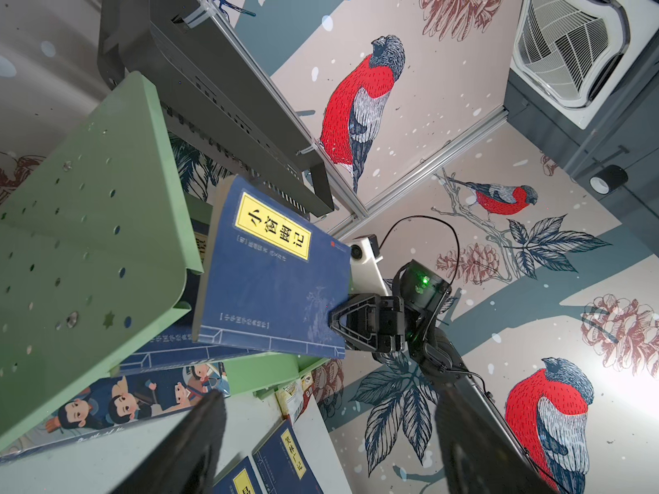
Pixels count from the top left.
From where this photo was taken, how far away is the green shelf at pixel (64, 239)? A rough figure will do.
8 inches

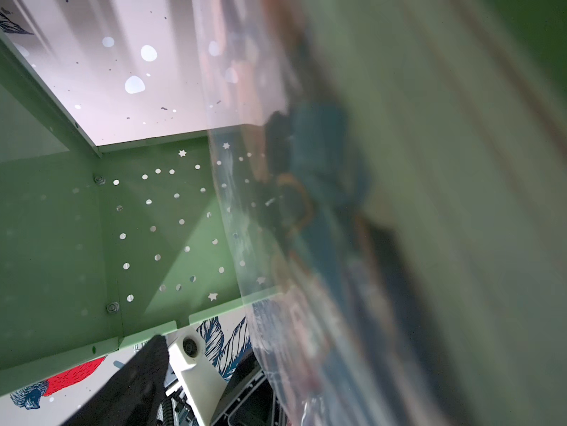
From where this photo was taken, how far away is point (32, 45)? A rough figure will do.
11 inches

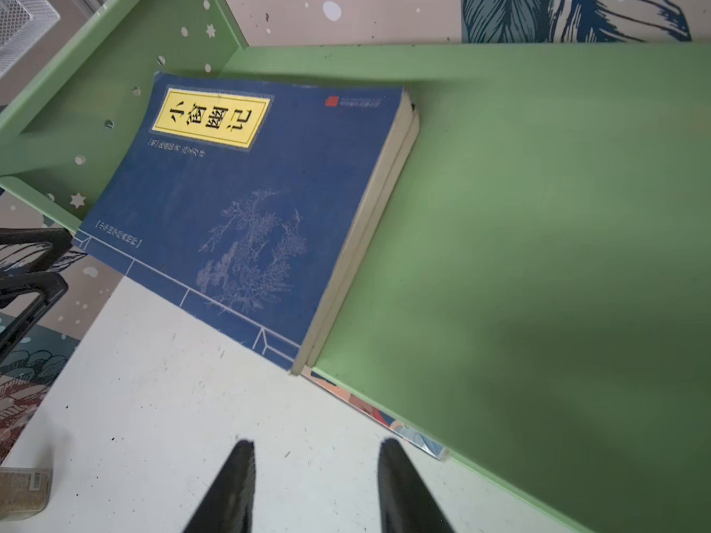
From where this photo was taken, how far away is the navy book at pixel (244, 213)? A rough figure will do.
7 inches

